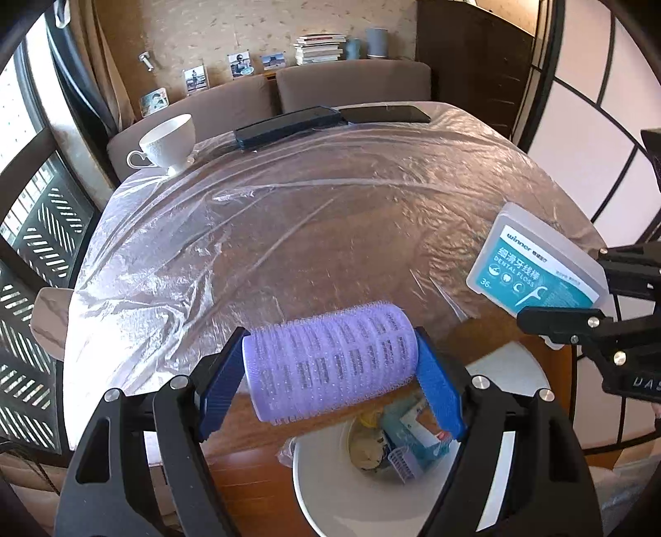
distance the roller at x=331, y=364 and the white cup at x=170, y=141
Answer:
0.313 m
What's the 3D distance point x=488, y=156 to point x=257, y=58?
Answer:
It comes to 1.359 m.
Point x=261, y=243 or the white cup at x=170, y=141, which one's closer?
Answer:
Point x=261, y=243 is closer.
If I'm looking through this camera, how far away is point x=488, y=156?
Answer:
0.266 m from the camera.
Could you work out the distance between point x=261, y=243 and point x=331, y=364?
Answer:
The distance is about 0.140 m.
How far does the roller at x=331, y=364 lie from the point of view of this shot?
Answer:
It's 0.084 m away.
distance point x=177, y=358 and point x=401, y=67
Answer:
My estimate is 1.538 m.
